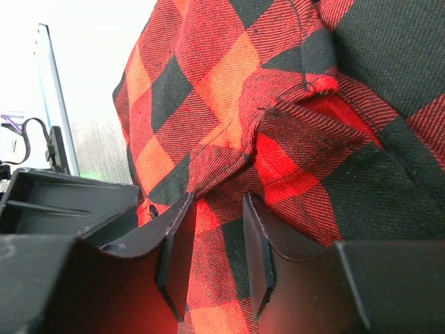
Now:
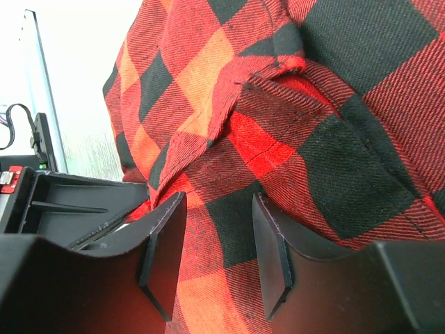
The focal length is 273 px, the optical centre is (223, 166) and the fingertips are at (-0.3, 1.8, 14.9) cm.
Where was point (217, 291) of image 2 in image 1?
[231, 323]
